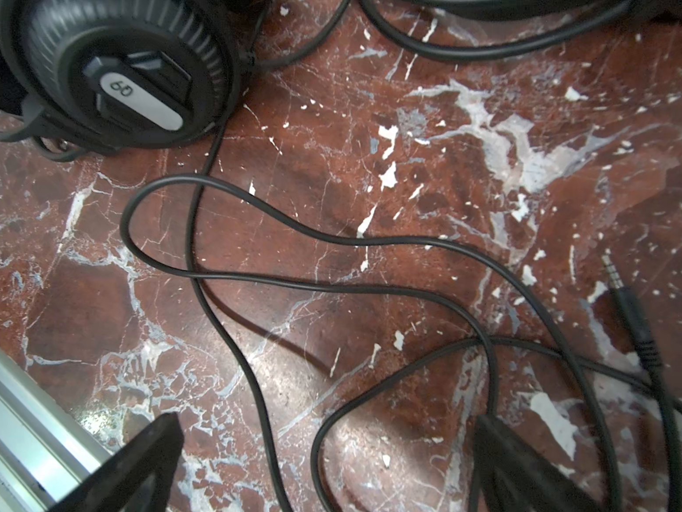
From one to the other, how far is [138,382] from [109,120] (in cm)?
14.6

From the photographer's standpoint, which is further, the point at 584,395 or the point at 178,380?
the point at 178,380

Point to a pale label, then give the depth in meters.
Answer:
(140, 99), 0.135 meters

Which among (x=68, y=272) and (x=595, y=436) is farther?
(x=68, y=272)

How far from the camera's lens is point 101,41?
0.380 ft

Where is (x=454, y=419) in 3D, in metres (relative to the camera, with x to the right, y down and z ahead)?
(0.055, 0.074, 0.147)

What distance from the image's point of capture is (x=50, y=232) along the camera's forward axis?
0.686ft

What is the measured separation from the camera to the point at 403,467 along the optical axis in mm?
149

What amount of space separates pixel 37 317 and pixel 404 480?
266mm

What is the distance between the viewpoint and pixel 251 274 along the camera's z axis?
17.5 cm

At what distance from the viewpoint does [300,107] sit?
0.181 m

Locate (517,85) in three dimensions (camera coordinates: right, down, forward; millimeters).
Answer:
(90, -82, 160)

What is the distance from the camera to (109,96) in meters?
0.131

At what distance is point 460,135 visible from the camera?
0.531 feet

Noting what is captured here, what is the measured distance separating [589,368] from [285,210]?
16.4cm

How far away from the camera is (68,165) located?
21.3cm

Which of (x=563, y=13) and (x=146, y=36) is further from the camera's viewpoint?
(x=563, y=13)

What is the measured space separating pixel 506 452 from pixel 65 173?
11.96 inches

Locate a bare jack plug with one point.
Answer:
[623,298]
